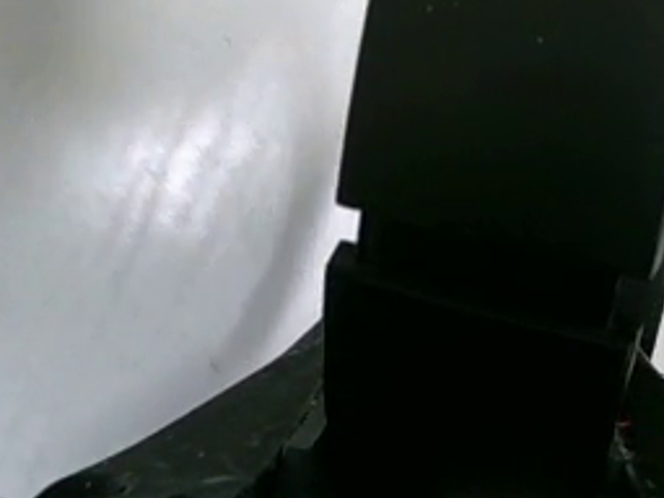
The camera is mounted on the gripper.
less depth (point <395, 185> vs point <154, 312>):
point <395, 185>
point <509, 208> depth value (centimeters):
8.0
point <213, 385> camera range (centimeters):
21.8
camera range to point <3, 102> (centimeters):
18.9
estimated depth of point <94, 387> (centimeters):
20.3
